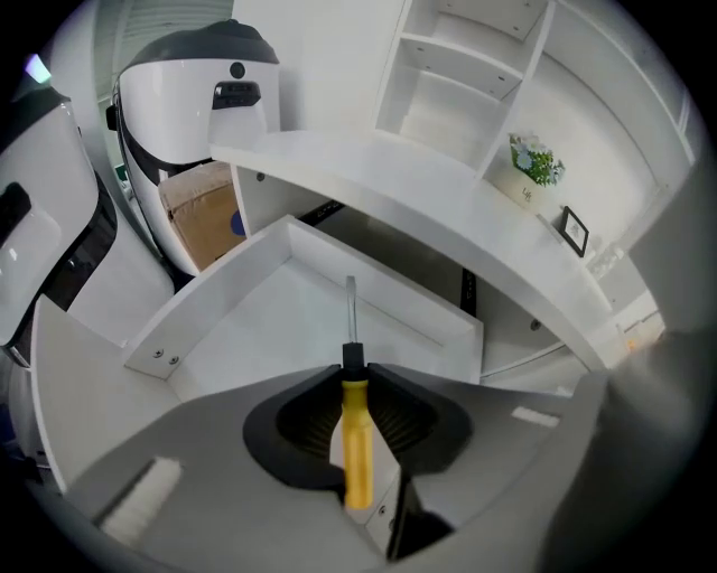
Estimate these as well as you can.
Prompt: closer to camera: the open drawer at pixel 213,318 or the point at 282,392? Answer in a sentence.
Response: The point at 282,392 is in front.

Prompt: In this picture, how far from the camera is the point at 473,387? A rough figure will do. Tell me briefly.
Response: Maybe 6 centimeters.

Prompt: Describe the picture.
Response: A black-fingered gripper holds a yellow-handled screwdriver over an open, empty white drawer, with shelves, a potted plant and a cardboard box nearby.

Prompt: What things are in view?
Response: Screwdriver, gripper, drawer, cardboard box, shelves, potted plant, picture frame, white machines

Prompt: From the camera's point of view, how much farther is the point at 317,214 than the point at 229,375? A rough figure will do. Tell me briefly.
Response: Just about 18 centimeters.

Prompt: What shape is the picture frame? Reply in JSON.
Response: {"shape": "rectangular"}

